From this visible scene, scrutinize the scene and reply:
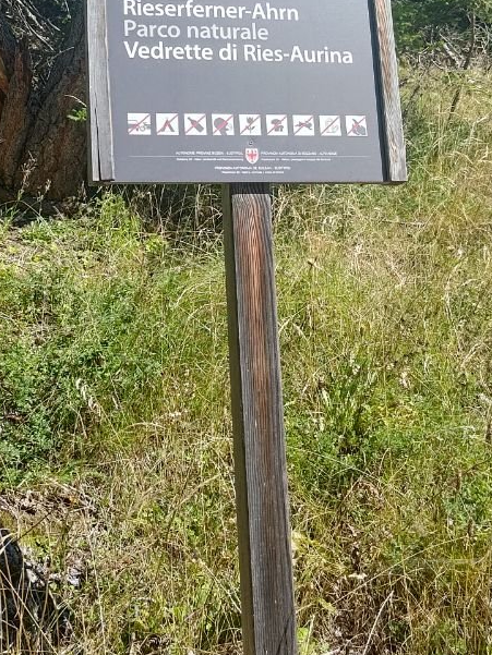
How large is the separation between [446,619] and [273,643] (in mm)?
677

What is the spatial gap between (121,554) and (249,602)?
66 cm

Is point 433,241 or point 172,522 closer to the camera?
point 172,522

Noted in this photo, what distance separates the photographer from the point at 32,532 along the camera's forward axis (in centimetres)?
334

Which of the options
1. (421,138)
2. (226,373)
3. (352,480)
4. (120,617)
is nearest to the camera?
(120,617)

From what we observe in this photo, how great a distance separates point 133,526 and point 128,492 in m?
0.19

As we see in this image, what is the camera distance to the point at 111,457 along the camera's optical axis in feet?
12.1

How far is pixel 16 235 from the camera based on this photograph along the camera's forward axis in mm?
5766

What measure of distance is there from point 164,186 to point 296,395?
283cm

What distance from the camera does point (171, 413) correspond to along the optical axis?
148 inches

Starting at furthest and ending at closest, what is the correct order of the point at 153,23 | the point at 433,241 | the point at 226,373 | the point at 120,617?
1. the point at 433,241
2. the point at 226,373
3. the point at 120,617
4. the point at 153,23

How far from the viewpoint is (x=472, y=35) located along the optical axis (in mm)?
7480

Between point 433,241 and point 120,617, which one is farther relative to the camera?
point 433,241

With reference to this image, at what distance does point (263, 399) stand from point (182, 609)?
80 cm

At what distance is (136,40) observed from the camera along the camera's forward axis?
7.95 feet

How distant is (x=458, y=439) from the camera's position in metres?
3.52

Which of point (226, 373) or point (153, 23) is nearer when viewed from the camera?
point (153, 23)

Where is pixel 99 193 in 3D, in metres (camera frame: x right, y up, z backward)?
(-1.04, 0.95, -6.06)

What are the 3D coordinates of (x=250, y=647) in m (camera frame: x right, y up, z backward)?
(0.01, -0.85, -2.54)

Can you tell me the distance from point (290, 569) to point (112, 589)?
69 centimetres

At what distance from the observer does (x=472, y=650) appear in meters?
2.87

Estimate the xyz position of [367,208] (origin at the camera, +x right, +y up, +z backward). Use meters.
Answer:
(0.81, 0.80, -5.81)

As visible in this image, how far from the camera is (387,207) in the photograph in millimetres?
5853
